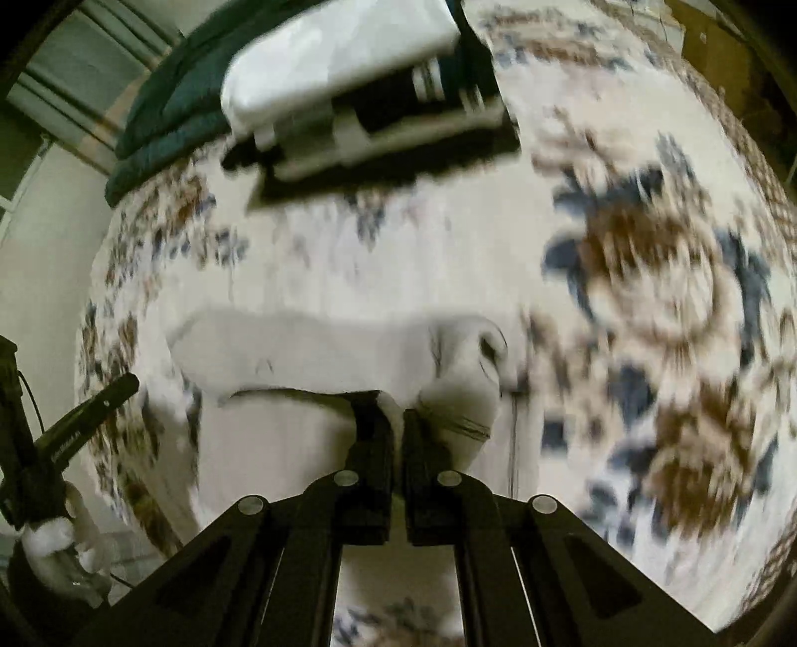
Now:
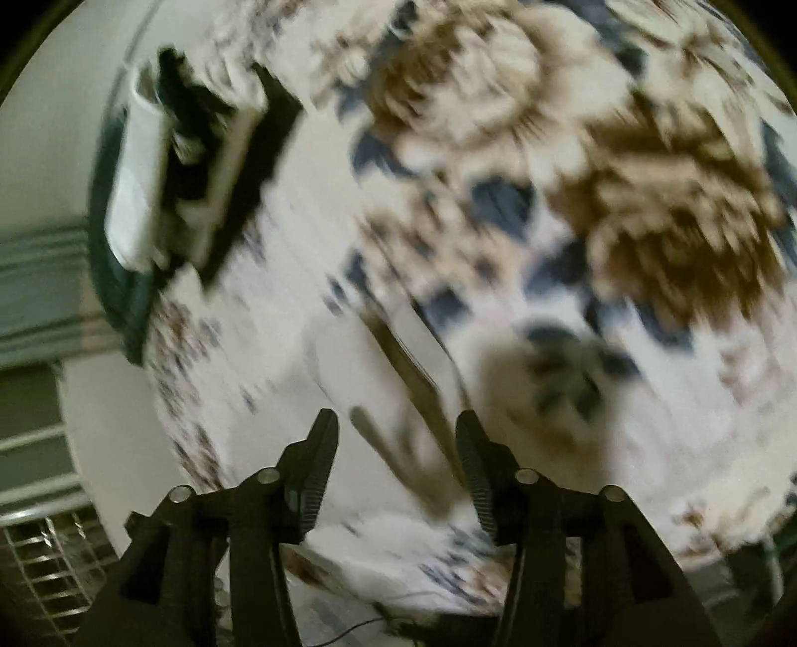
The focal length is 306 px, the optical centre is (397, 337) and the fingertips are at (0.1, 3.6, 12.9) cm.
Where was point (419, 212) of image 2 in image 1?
[578, 350]
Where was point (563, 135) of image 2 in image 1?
[689, 377]
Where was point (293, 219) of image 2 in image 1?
[443, 238]
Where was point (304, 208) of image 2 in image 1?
[465, 242]
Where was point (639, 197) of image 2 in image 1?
[696, 443]
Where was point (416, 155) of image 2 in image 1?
[602, 304]
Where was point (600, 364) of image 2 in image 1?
[618, 529]
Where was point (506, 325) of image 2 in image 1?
[583, 476]
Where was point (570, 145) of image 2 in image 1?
[688, 386]
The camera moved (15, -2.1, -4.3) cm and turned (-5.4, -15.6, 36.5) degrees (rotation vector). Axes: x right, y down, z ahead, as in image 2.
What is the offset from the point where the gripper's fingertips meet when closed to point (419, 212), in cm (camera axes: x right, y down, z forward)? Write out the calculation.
Match in image 1: (578, 350)
Lens distortion: too large to triangulate
Estimated depth ~ 20.9 cm
Right of the camera ~ 1.6 cm
Down from the camera ~ -9.1 cm
From the fingertips = (right, down, depth) - fingertips = (1.6, -9.1, 20.9) - (0.1, 3.6, 12.9) = (1.5, -12.7, 8.0) cm
Would the fingertips close on that exact spot? no
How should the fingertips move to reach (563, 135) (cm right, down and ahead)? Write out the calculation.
Match in image 1: (689, 377)
Lens distortion: too large to triangulate
Estimated depth ~ 13.6 cm
Right of the camera ~ 10.2 cm
Down from the camera ~ -12.4 cm
From the fingertips = (right, down, depth) - fingertips = (10.2, -12.4, 13.6) - (0.1, 3.6, 12.9) = (10.1, -16.0, 0.7) cm
Would the fingertips close on that exact spot? no
